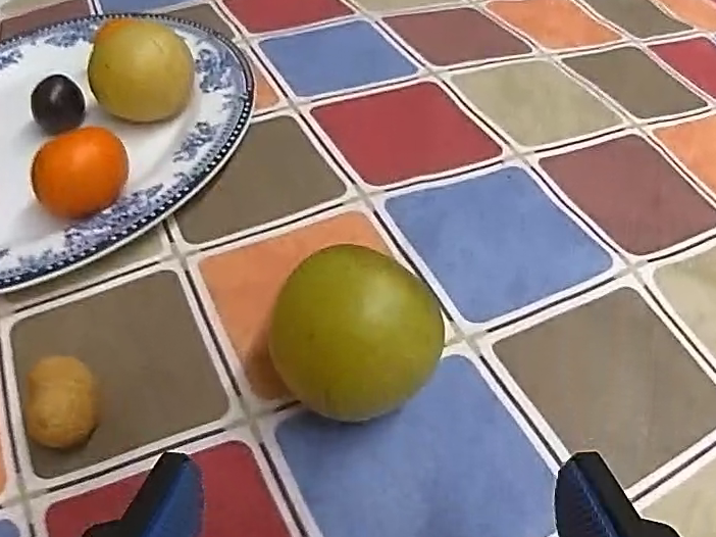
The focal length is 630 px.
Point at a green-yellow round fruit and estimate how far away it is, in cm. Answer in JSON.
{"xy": [139, 67], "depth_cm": 24.7}
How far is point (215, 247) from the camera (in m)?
0.23
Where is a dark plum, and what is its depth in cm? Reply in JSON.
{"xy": [56, 103], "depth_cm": 25.9}
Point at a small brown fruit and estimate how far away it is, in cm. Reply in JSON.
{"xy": [59, 402], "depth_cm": 16.2}
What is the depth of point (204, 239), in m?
0.23
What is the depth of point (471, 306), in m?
0.22
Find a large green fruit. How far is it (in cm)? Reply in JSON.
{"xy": [355, 333], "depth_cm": 15.9}
